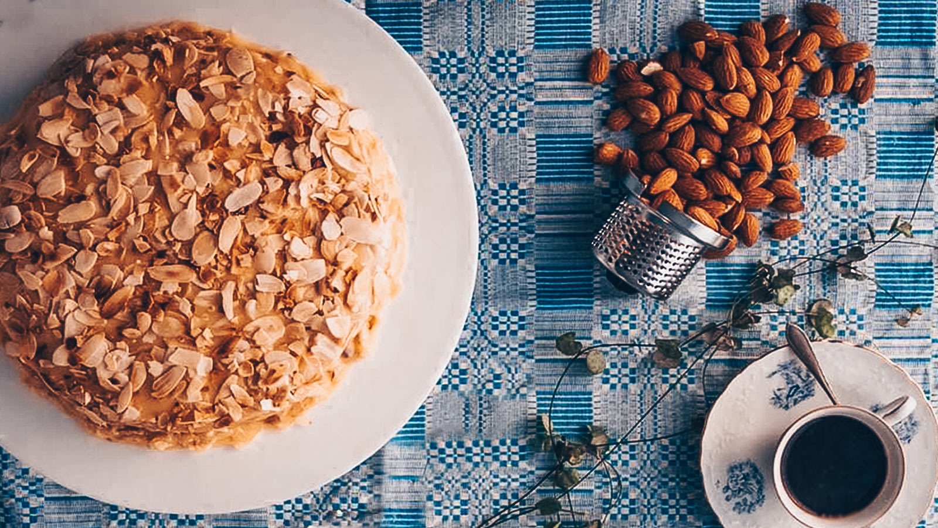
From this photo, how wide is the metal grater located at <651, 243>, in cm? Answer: approximately 6.7cm
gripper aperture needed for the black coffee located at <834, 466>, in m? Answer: approximately 0.056m
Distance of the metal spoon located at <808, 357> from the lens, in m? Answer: approximately 0.777m
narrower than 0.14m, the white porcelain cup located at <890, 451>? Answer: yes
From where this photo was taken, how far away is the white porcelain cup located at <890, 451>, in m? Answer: approximately 0.762m
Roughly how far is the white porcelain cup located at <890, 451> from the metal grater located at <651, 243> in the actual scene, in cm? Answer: approximately 16.8cm
